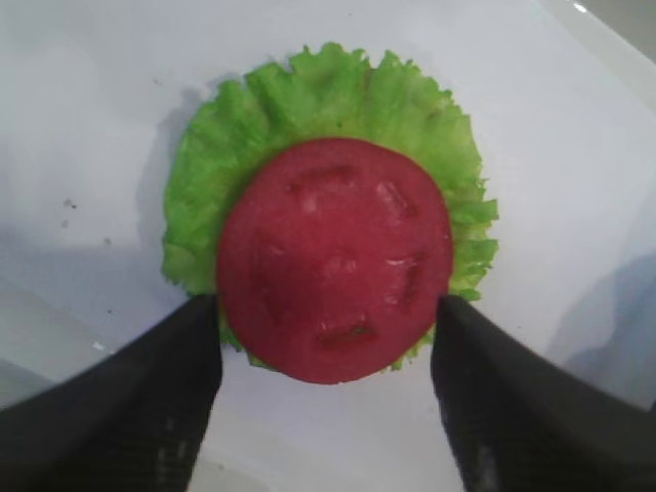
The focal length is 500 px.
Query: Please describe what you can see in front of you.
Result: I see a red tomato slice, probably a play-food piece, lying on top of a green, ruffled lettuce leaf. They are on a pale, whitish surface with a few small dark specks. The two dark, blurry fingers of my gripper reach in from the bottom of the view.
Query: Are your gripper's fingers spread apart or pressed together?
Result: Spread apart
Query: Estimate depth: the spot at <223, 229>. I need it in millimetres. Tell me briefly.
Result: About 161 mm from the camera.
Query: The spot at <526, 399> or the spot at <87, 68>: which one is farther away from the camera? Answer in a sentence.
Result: It would be the spot at <87, 68>.
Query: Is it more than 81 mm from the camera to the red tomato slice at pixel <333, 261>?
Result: Yep.
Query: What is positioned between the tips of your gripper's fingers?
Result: A round red tomato slice, which looks like a toy, is between my fingertips.
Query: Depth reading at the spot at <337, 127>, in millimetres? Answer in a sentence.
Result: That's 164 mm.
